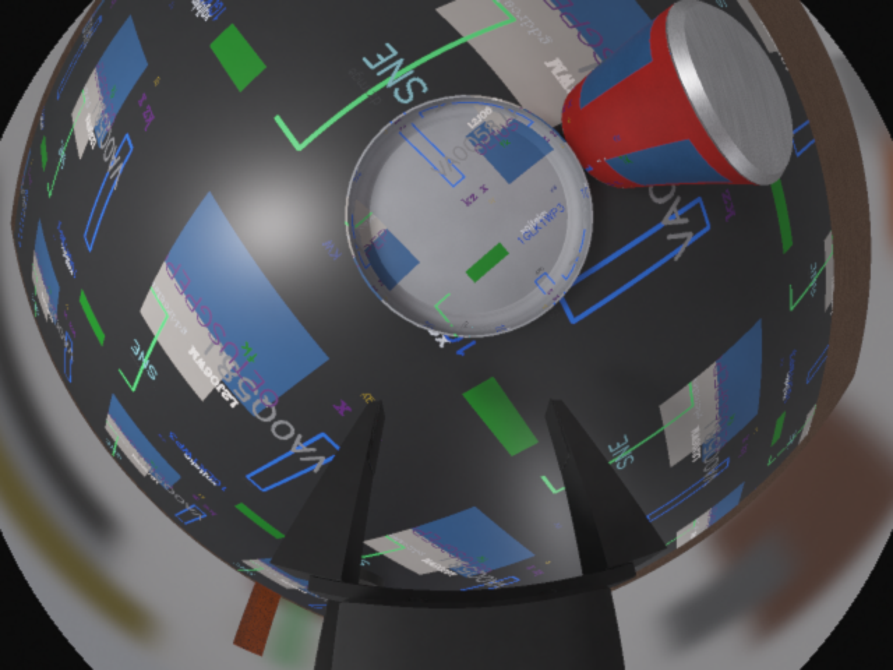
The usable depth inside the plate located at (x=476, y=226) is 0.5 inches.
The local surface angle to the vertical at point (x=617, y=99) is 0°.
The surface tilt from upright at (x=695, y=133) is 0°.
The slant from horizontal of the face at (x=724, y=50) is 0°.
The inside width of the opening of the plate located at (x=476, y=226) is 5.2 inches.
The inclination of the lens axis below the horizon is 68°.
